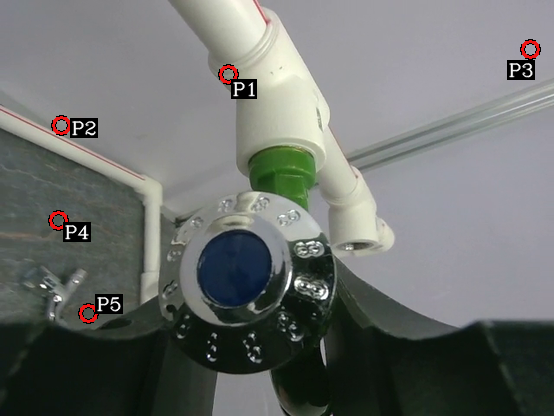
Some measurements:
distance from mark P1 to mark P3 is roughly 50.5 cm
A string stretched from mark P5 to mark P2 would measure 27.6 cm.
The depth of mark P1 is 13.1 cm.
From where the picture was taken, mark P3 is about 44.7 cm away.
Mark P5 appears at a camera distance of 44.9 cm.
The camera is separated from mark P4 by 45.0 cm.
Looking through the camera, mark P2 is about 49.8 cm away.
